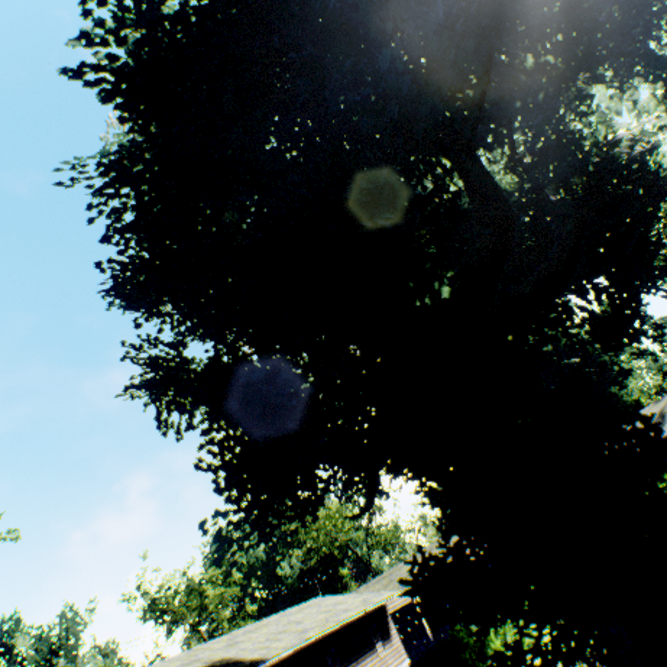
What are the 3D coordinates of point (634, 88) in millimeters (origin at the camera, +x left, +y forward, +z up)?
(-8586, 12584, 7006)

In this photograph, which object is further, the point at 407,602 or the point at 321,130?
the point at 407,602

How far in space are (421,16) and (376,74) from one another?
2196 mm

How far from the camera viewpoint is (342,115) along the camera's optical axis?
42.2 feet

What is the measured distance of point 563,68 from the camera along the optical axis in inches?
492

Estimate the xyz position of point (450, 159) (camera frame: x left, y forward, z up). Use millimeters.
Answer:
(-3253, 12469, 4870)

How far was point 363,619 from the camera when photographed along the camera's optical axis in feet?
102

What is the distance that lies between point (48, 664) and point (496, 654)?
9679cm

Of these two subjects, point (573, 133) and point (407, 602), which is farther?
point (407, 602)

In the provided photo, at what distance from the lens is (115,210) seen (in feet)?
56.8

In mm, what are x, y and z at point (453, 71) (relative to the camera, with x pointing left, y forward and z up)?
(-2963, 10837, 6502)

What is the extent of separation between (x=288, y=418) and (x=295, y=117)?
1046 cm

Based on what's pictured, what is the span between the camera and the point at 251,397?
17421mm

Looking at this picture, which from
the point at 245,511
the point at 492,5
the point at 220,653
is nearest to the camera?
the point at 492,5

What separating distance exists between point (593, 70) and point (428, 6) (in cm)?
505

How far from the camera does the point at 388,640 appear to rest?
31.9 m

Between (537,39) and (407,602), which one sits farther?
(407,602)

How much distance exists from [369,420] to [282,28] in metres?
12.2

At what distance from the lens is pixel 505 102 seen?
17126mm

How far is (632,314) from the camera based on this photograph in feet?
56.4

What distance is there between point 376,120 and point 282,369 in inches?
389

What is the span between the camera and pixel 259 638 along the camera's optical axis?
86.7ft

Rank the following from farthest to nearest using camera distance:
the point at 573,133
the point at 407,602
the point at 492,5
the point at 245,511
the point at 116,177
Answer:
the point at 407,602 → the point at 245,511 → the point at 116,177 → the point at 573,133 → the point at 492,5
